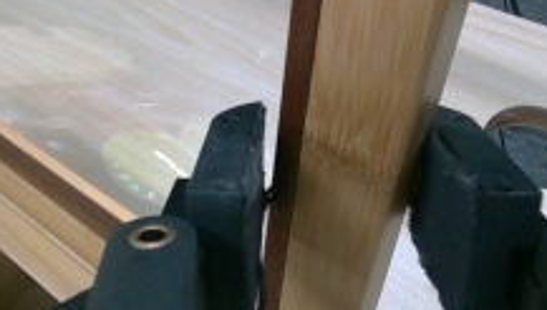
In this picture, how far from the camera is the point at (46, 283) (cm)?
17.7
In this image, which is closer: the point at (500, 119) or the point at (28, 293)?
point at (28, 293)
Distance, the point at (28, 293) to the point at (359, 109) (cm)?
17.4
From the point at (104, 308), how far is the point at (46, 283) (cm)?
13.4
Depth ordering question: the point at (346, 288) in front of the point at (28, 225) relative to the camera?
Yep
